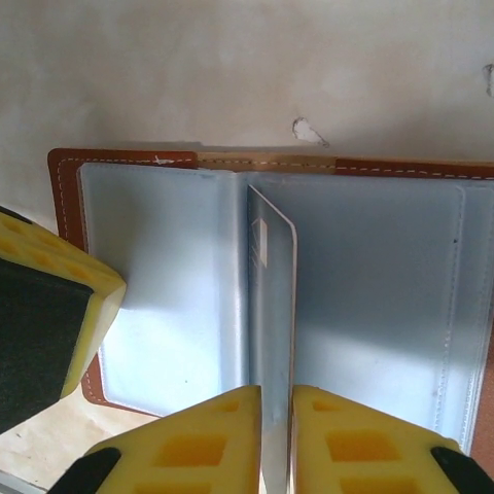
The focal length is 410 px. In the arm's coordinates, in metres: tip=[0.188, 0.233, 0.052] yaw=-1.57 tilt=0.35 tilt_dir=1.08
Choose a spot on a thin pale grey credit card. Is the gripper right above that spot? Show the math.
Thin pale grey credit card: at (273, 298)
Spot straight below the gripper: (313, 328)
Offset right in the picture ≈ -0.010 m
Offset up in the picture ≈ 0.014 m
Picture right, in the arm's axes = (cos(yaw), sin(yaw)) = (cos(-1.57), sin(-1.57)) = (0.001, -1.000)
Picture up, in the arm's axes = (-sin(yaw), cos(yaw)) = (1.000, 0.001)
Move = offset right × picture right + offset up × picture up = -0.010 × (0.001, -1.000) + 0.014 × (1.000, 0.001) = (0.014, 0.010) m
New position = tip + move = (0.188, 0.233) + (0.014, 0.010) = (0.202, 0.243) m
Length of the move = √(0.014² + 0.010²) = 0.017 m
Lined up (within 0.02 m)? 0.017 < 0.02, so yes
